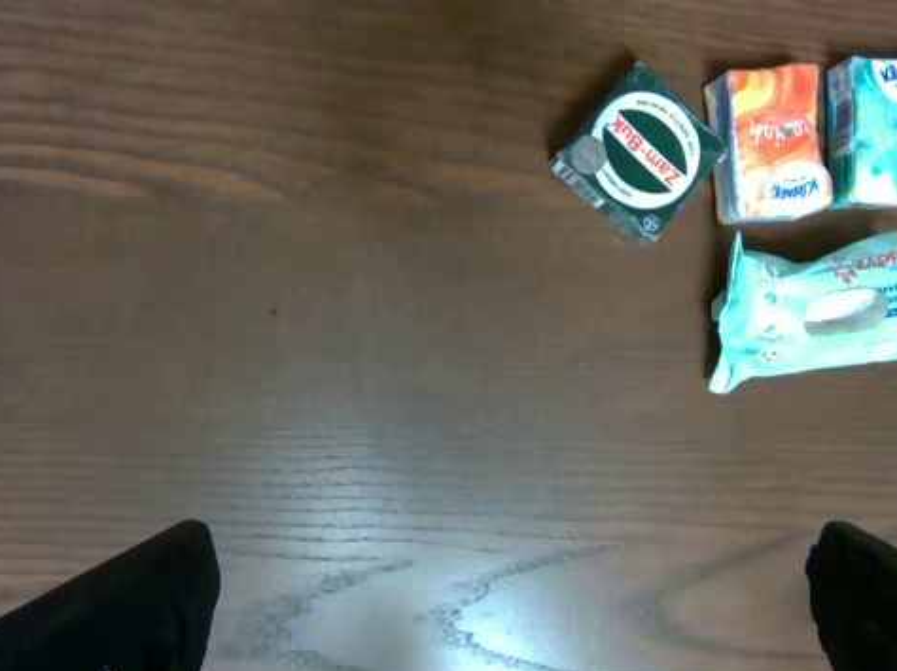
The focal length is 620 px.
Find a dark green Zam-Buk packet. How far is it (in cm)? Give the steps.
Pixel: (644, 152)
Edge pixels: (596, 207), (685, 106)
Size in the image = sqrt((685 - 596)^2 + (207 - 106)^2) = 135 px
True size: about 6.6 cm
Distance from the camera = focal length * true size / size in the image = 620 * 6.6 / 135 = 30.3 cm
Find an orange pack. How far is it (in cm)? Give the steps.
Pixel: (761, 103)
Edge pixels: (761, 71), (776, 218)
Size in the image = sqrt((776 - 761)^2 + (218 - 71)^2) = 148 px
True size: about 7.2 cm
Distance from the camera = focal length * true size / size in the image = 620 * 7.2 / 148 = 30.2 cm
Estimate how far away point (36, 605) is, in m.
0.069
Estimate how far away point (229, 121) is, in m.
0.290
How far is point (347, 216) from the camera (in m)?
0.301
